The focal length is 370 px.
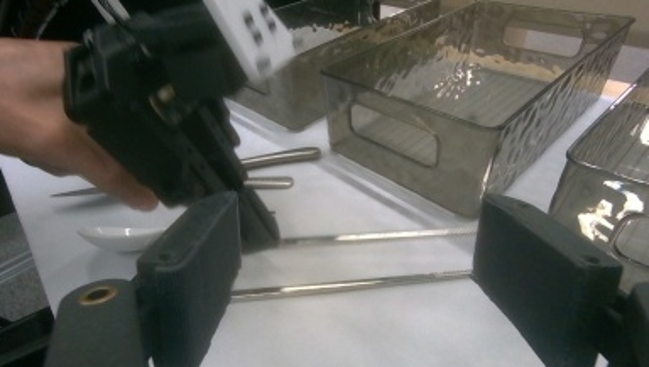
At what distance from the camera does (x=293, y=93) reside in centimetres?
35.1

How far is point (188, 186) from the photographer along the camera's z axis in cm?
17.8

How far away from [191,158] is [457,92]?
328mm

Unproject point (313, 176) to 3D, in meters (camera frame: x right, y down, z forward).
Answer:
(-0.010, -0.006, 0.317)

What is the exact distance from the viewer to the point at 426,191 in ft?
0.902

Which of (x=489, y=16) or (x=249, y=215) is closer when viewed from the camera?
(x=249, y=215)

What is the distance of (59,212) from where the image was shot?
1.014 ft

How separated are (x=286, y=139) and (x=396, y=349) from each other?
23.2cm

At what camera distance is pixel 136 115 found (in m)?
0.155

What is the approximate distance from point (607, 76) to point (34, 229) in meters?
0.538

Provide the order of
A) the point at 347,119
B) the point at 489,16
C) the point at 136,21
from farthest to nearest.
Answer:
the point at 489,16
the point at 347,119
the point at 136,21

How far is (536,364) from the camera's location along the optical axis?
182 mm

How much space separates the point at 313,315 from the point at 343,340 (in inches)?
0.94

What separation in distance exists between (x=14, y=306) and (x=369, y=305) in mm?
1188

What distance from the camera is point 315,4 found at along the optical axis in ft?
1.641

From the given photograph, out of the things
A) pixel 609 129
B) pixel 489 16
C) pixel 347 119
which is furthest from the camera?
pixel 489 16

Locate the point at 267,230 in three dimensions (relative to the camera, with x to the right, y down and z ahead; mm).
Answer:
(-35, 30, 228)

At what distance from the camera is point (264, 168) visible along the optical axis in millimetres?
334

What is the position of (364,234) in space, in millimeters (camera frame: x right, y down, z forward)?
(28, 36, 261)

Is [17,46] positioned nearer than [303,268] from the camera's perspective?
Yes

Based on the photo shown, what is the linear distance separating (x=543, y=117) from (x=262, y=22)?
0.216 metres

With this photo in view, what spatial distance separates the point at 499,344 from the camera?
192 mm
